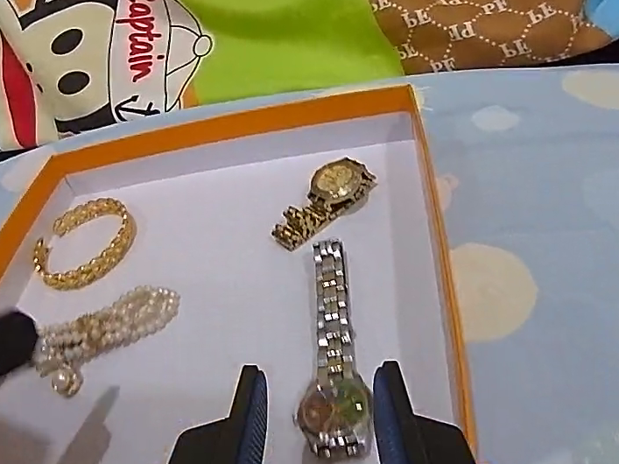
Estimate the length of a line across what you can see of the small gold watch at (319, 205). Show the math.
Actual span: about 5.1 cm
Opposite edges: (281, 244), (361, 164)
Span in the image = sqrt((361 - 281)^2 + (244 - 164)^2) = 113 px
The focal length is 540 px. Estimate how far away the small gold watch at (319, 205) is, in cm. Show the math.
Distance = focal length * actual span / span in the image = 540 * 5.1 / 113 = 24.4 cm
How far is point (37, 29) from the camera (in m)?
0.374
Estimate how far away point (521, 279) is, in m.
0.191
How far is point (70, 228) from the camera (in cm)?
27.6
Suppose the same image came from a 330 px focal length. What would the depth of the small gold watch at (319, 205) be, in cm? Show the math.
Distance = focal length * actual span / span in the image = 330 * 5.1 / 113 = 14.9 cm
